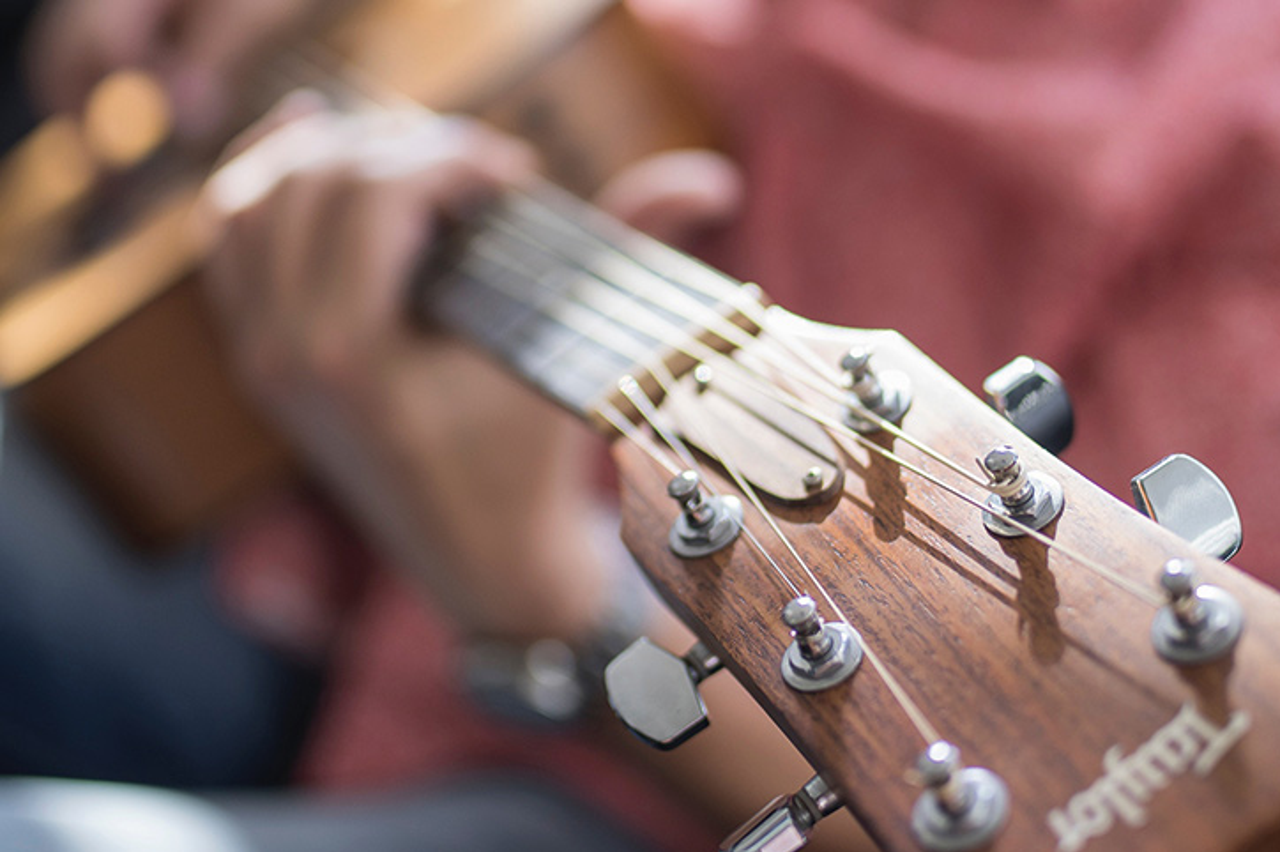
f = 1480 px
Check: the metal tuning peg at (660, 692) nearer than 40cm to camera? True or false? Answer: True.
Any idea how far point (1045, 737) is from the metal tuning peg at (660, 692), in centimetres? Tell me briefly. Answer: 6.5cm or so.
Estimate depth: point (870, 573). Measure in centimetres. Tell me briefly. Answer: Roughly 25.0cm from the viewpoint.
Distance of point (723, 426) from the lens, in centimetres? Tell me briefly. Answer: 28.3cm.
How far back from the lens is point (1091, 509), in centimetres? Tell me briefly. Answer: 24.0cm.
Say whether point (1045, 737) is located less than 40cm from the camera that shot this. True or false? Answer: True.
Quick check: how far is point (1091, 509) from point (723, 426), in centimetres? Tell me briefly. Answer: Roughly 7.5cm.
